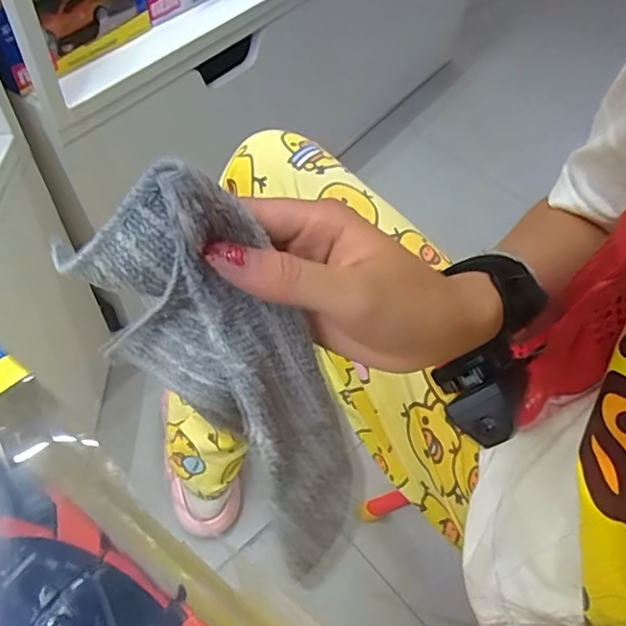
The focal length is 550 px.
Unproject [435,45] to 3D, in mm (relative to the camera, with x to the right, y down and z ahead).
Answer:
(347, -757, 1570)

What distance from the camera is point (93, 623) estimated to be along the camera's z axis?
0.694ft

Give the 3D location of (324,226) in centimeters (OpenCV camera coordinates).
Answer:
(0.5, -3.6, 23.1)

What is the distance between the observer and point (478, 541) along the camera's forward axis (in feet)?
1.323

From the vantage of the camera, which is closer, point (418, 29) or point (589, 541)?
point (589, 541)

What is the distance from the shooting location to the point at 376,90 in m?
1.363

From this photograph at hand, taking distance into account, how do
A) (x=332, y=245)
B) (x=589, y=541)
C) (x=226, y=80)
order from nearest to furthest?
(x=332, y=245)
(x=589, y=541)
(x=226, y=80)

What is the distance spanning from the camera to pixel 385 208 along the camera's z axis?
527 millimetres

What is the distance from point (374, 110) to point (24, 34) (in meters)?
0.969

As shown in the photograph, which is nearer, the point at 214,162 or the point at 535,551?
the point at 535,551

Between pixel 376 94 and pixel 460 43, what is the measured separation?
50.4cm

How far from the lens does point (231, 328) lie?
0.225 metres

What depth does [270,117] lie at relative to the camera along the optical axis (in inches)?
42.03

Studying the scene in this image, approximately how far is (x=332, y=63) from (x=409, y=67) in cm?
41.7

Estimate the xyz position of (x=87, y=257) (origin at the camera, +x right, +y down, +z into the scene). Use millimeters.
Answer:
(-82, -20, 201)

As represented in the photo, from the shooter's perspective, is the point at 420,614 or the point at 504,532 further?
the point at 420,614

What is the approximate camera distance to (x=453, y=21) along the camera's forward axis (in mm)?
1598

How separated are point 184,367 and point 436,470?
1.000ft

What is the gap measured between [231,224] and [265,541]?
706 mm

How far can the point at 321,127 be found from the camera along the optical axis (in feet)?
4.060

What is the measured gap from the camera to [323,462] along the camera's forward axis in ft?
0.925

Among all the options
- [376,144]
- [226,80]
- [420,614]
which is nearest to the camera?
[420,614]

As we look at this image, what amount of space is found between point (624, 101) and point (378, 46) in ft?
3.654
